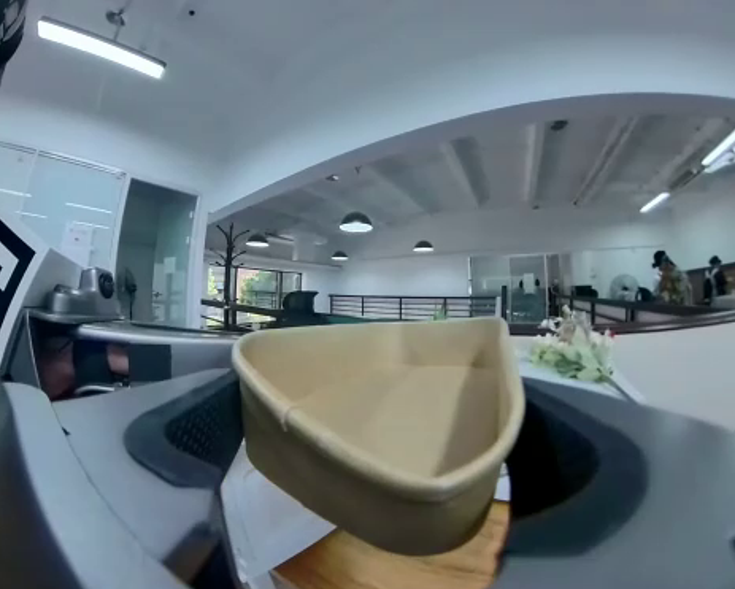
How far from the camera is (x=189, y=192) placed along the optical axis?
8.138 feet

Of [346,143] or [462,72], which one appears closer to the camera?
[462,72]

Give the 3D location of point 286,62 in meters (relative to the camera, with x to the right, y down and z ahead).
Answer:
(-0.946, -2.603, 1.916)

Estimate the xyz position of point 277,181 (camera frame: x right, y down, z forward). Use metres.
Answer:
(-0.841, -1.021, 1.977)

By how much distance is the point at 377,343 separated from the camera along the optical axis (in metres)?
0.143

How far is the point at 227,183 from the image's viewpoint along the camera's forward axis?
2.591 metres

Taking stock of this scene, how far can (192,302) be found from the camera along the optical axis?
2.670 metres

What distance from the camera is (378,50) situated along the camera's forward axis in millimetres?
1419

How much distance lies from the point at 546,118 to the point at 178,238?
405.0 cm

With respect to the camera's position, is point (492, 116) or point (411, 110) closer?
point (492, 116)

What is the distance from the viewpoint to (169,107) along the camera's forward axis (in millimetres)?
1939

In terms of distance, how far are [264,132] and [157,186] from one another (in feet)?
4.969

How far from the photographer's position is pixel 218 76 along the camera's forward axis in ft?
6.072

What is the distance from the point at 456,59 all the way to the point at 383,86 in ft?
1.859

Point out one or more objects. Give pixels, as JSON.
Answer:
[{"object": "container", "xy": [391, 416]}]

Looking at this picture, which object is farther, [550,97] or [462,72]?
[462,72]

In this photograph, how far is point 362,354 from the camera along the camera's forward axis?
0.453 feet

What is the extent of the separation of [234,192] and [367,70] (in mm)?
1974
